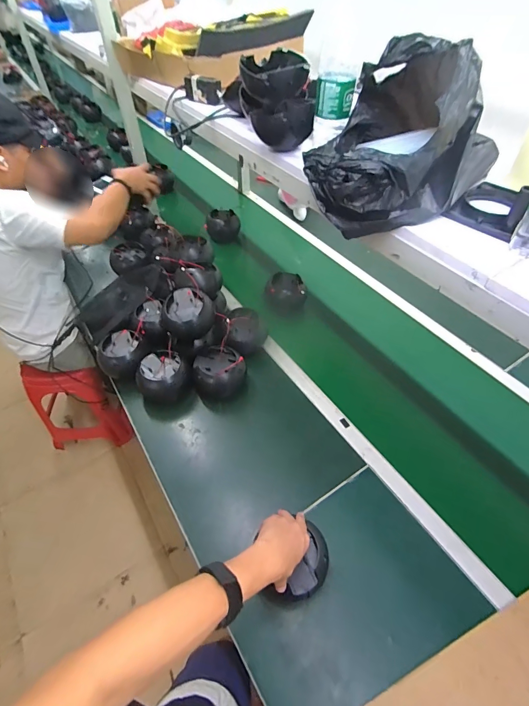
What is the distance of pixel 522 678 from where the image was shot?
556 millimetres

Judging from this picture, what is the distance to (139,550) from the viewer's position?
4.457 feet

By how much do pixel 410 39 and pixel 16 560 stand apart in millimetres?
1853

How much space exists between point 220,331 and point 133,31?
0.985m

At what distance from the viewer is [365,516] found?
0.721 meters

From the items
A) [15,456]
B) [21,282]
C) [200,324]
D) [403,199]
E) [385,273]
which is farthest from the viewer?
[15,456]

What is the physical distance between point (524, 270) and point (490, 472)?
1.944ft

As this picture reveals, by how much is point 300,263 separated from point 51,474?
4.681 feet

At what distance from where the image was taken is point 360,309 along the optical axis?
1639 millimetres

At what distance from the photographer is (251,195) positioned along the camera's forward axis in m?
1.628

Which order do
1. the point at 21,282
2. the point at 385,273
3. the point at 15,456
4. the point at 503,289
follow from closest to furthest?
the point at 503,289 → the point at 21,282 → the point at 385,273 → the point at 15,456

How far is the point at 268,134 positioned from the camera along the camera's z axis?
66.5 cm

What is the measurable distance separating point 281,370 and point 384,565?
485 millimetres

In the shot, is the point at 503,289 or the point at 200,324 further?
the point at 200,324

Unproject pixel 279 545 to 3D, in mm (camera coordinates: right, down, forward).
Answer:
(21, 265, 500)

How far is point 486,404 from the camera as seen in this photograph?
4.118 feet

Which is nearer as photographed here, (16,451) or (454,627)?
(454,627)

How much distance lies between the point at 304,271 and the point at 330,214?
114.7cm

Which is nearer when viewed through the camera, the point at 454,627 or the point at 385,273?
the point at 454,627

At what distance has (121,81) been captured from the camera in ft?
3.734

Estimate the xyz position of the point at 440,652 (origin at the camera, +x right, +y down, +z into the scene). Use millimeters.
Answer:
(285, 485, 588)

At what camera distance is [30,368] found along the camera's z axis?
53.95 inches

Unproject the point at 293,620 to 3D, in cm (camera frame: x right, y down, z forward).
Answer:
(4.9, 45.5, 61.8)
